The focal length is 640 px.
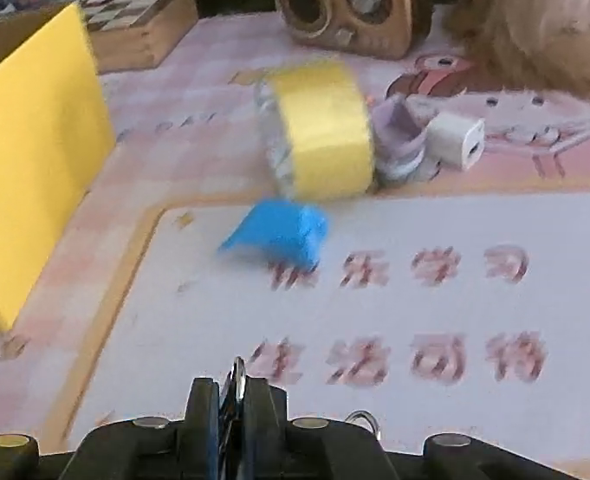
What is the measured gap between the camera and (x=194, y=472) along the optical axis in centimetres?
8.7

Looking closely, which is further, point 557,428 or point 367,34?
point 367,34

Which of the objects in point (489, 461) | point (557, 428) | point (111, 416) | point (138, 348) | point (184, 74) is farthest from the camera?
point (184, 74)

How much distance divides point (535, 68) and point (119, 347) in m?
0.377

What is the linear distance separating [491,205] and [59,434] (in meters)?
0.261

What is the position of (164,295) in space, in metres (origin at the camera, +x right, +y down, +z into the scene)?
(-0.068, 0.029, 0.334)

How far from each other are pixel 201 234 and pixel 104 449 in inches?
11.48

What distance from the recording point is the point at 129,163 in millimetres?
451

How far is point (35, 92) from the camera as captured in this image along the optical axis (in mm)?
361

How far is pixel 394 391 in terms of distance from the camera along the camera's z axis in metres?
0.268

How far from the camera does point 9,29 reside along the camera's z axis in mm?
422

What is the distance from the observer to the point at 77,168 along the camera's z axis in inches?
16.35

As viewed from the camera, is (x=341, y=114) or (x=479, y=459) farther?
(x=341, y=114)

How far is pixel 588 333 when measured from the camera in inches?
10.92

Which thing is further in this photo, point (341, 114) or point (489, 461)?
point (341, 114)

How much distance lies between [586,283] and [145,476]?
274mm

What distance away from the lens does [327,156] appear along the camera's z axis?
0.327m

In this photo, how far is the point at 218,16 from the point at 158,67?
149 millimetres

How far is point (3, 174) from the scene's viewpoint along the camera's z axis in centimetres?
32.4

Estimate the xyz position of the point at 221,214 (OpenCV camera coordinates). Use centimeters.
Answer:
(-4.4, -1.5, 38.7)

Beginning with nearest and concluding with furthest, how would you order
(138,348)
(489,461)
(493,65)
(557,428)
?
(489,461) → (557,428) → (138,348) → (493,65)

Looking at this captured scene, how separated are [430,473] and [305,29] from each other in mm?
531

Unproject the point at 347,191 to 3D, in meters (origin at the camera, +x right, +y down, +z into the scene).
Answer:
(0.029, -0.027, 0.351)
